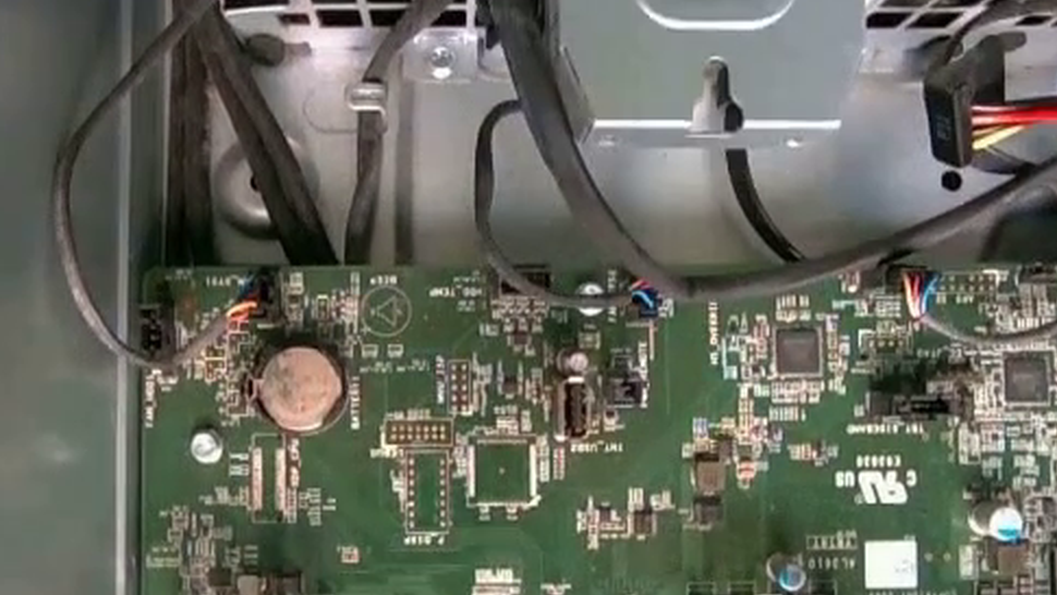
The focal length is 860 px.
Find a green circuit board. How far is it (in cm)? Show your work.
Pixel: (535, 482)
Opposite edges: (142, 566), (1049, 566)
Apparent size = 1049 - 142 = 907 px
True size ≈ 22.4 cm
Depth = focal length * true size / apparent size = 860 * 22.4 / 907 = 21.2 cm
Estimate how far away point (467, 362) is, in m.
0.21
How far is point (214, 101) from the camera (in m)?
0.23
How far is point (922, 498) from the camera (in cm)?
21.3
